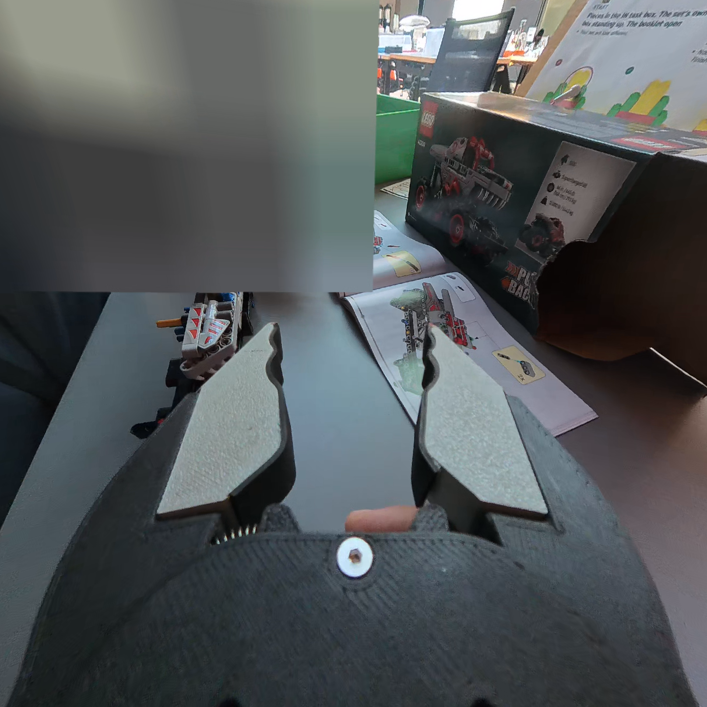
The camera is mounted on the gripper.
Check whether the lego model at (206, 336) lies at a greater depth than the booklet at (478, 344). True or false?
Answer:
false
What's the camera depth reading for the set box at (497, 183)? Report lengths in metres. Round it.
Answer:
0.26
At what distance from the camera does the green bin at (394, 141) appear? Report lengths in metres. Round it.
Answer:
0.49
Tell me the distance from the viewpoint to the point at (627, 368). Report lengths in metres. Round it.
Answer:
0.24
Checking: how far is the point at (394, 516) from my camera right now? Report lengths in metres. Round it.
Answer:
0.11
